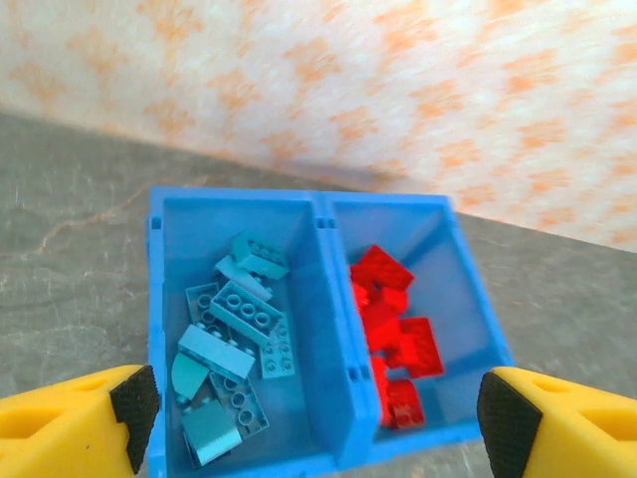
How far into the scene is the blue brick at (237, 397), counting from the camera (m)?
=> About 0.353 m from the camera.
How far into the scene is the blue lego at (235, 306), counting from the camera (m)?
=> About 0.365 m from the camera.
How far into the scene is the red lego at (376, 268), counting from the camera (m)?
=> About 0.464 m from the camera.
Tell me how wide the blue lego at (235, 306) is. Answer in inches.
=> Around 1.5 in, I'd say.
